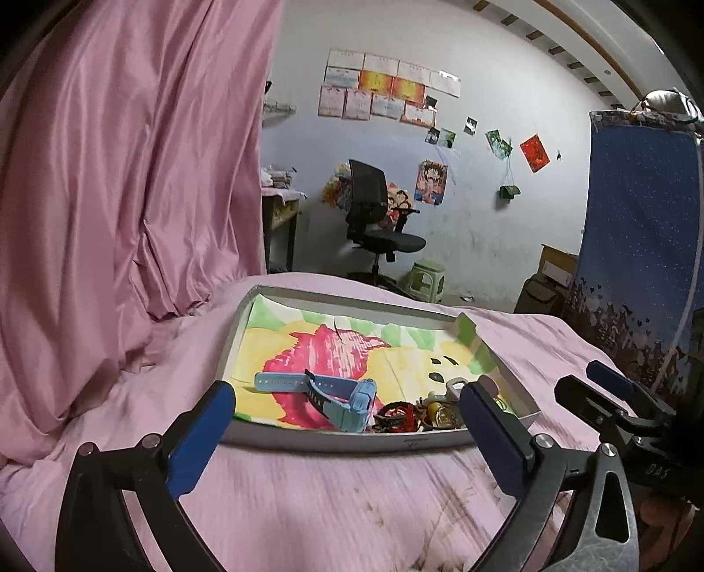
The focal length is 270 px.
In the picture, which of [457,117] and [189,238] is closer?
[189,238]

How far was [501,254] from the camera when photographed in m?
2.260

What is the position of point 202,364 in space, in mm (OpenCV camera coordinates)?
(-158, 63, 261)

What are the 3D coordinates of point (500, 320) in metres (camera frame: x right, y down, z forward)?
(0.372, 0.034, 0.588)

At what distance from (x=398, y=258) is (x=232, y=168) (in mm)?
1588

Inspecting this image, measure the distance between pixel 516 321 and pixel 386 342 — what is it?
433mm

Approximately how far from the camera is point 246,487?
145mm

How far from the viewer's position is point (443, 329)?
45.7 cm

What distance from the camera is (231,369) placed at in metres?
0.242

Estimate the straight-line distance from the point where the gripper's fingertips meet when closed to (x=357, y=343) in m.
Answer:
0.230

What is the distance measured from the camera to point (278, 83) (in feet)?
5.142

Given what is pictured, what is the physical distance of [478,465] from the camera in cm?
20.3

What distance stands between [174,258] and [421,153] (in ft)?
6.544

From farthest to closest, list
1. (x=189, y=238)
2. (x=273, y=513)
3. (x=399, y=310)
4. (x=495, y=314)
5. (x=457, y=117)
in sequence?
(x=457, y=117)
(x=189, y=238)
(x=495, y=314)
(x=399, y=310)
(x=273, y=513)

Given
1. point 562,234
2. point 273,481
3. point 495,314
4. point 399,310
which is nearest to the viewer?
point 273,481

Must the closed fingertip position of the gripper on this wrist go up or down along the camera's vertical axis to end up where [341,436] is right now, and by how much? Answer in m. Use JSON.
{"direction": "down", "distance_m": 0.061}

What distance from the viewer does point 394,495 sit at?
0.531ft

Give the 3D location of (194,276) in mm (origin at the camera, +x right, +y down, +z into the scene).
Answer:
(-413, -80, 645)

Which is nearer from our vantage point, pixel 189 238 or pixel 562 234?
pixel 189 238

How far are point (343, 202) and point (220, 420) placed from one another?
2.112 meters

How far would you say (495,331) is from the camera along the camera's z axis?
0.537 m

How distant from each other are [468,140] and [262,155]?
67.96 inches

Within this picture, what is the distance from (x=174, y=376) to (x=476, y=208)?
2.455m

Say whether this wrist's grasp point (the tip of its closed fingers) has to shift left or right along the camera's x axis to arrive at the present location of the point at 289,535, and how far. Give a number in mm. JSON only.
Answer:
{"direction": "left", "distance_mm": 35}

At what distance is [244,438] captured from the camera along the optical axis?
17.5 centimetres

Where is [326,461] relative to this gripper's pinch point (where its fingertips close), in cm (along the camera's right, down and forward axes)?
(-1.6, 8.5, 5.5)
